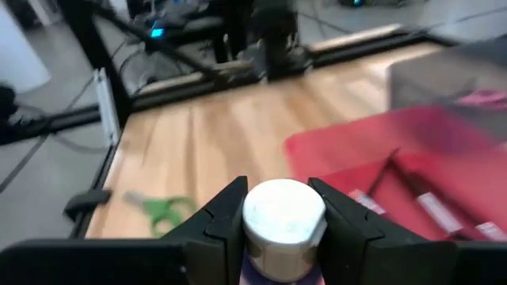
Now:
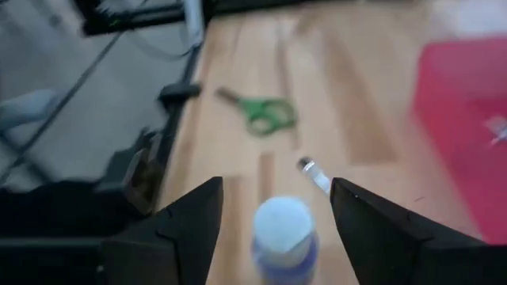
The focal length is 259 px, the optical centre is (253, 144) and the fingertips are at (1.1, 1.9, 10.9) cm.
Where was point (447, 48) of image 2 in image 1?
[307, 137]
